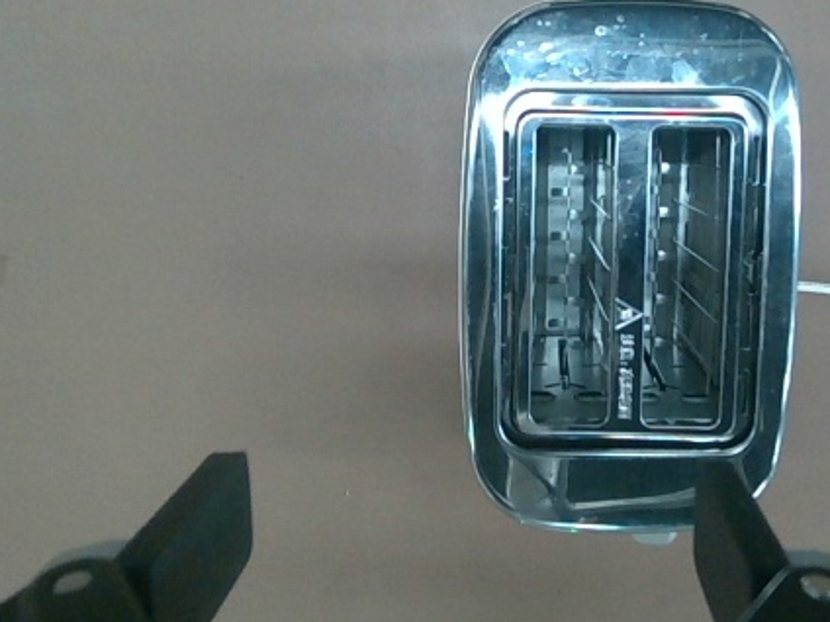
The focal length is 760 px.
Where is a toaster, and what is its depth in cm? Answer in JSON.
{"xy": [635, 296], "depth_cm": 35.0}
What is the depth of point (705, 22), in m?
0.337
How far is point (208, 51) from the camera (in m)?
0.521
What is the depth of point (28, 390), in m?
0.542
